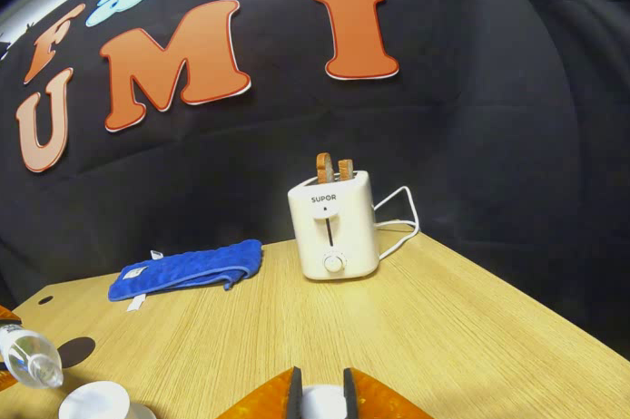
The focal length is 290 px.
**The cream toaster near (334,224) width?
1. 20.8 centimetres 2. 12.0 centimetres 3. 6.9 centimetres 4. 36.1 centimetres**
2

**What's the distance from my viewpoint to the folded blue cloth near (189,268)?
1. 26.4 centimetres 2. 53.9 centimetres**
2

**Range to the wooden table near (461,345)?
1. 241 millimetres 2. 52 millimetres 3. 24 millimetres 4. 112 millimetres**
1

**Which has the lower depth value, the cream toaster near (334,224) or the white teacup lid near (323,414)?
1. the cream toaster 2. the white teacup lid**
2

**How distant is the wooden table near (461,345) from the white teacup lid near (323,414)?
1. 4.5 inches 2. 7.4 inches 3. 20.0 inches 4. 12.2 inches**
2

